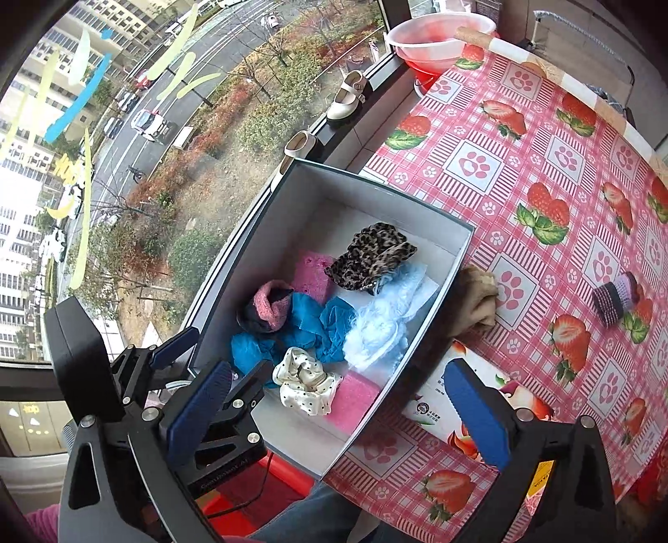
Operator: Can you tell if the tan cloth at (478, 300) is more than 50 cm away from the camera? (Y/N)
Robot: N.
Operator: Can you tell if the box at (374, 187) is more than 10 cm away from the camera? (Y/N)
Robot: Y.
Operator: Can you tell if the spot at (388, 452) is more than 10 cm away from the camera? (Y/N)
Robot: Y.
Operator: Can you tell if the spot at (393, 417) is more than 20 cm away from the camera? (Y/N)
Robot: Y.
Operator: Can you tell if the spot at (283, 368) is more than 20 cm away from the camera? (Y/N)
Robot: Y.
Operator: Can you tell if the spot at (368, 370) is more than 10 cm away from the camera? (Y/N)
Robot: Y.
